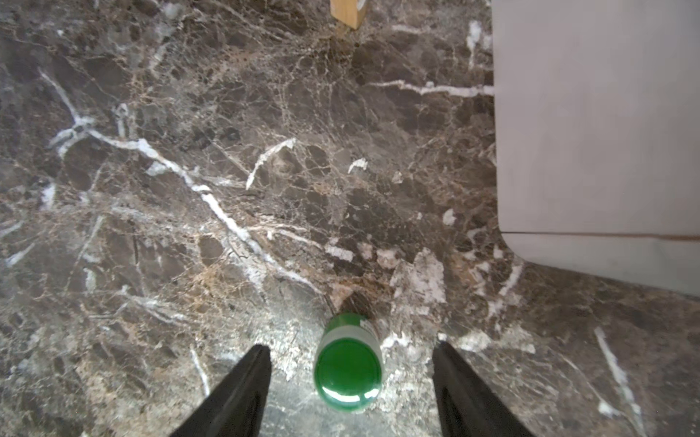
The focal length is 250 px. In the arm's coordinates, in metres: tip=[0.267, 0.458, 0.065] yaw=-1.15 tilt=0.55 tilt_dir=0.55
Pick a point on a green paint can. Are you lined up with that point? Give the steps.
Green paint can: at (348, 367)
Where the gripper would land: (351, 339)
Offset right in the picture ≈ -0.001 m
Offset up in the picture ≈ -0.012 m
Picture right, in the arm's axes = (cos(yaw), sin(yaw)) = (cos(-1.15), sin(-1.15)) = (0.408, -0.913)
Picture up, in the arm's axes = (-sin(yaw), cos(yaw)) = (0.913, 0.408)
Move = offset right × picture right + offset up × picture up = -0.001 × (0.408, -0.913) + (-0.012) × (0.913, 0.408) = (-0.011, -0.004) m
New position = tip + move = (0.267, 0.458) + (-0.011, -0.004) = (0.256, 0.454) m
Distance to move = √((-0.011)² + (-0.004)²) = 0.012 m
Lined up (within 0.02 m)? 0.012 < 0.02, so yes
